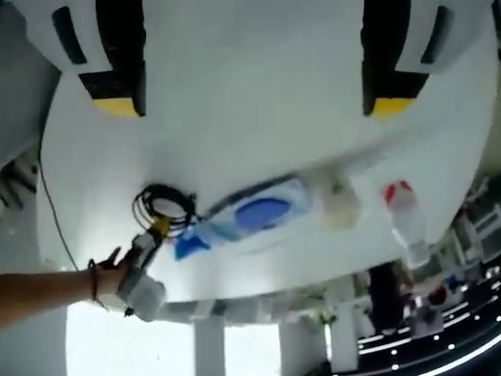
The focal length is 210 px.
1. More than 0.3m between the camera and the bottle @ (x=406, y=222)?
no
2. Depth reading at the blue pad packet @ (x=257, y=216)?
0.390m.
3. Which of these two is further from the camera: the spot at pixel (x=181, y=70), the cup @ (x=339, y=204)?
Farther: the cup @ (x=339, y=204)
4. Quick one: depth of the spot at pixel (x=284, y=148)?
I'd say 0.277m.
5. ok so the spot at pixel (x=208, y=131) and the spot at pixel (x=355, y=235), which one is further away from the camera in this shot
The farther one is the spot at pixel (x=355, y=235).
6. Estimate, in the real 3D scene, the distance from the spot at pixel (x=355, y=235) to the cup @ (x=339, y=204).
Around 0.321m, point to point.
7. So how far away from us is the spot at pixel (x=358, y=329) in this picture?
It's about 4.155m away.
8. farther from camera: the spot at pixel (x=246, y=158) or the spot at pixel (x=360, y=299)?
I think the spot at pixel (x=360, y=299).
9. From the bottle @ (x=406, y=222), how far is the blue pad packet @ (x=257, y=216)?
Roughly 0.259m in a straight line.
